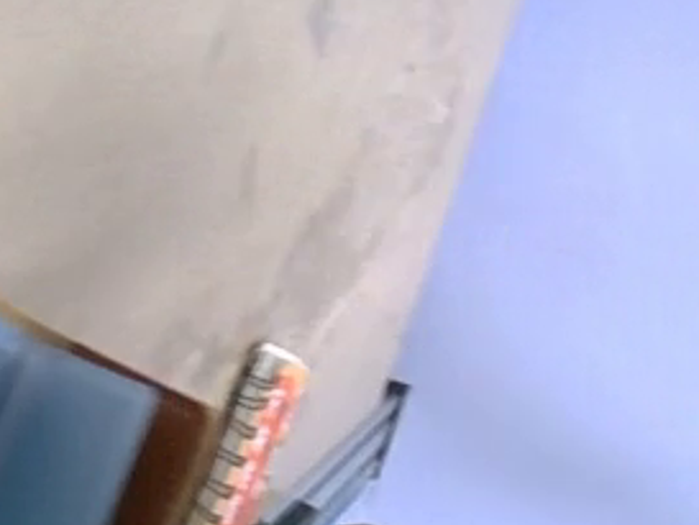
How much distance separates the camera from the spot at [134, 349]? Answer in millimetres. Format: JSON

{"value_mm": 325}

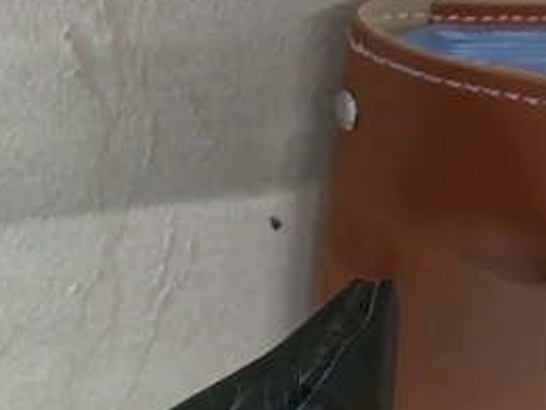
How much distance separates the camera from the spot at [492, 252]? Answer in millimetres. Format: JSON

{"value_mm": 145}

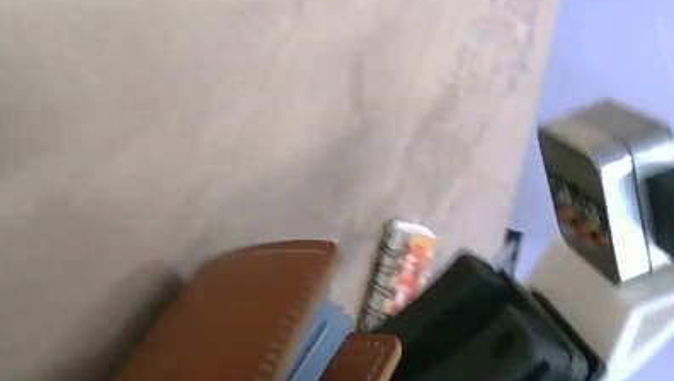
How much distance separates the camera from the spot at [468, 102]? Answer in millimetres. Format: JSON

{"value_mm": 452}

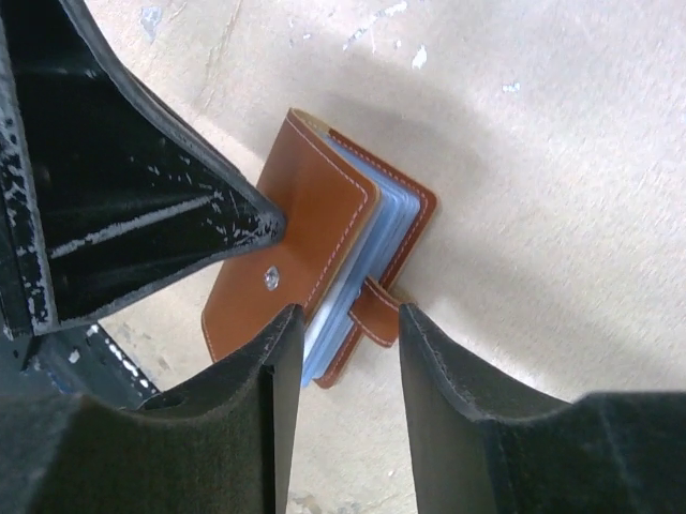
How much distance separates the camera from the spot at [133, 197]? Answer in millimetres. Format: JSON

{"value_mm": 125}

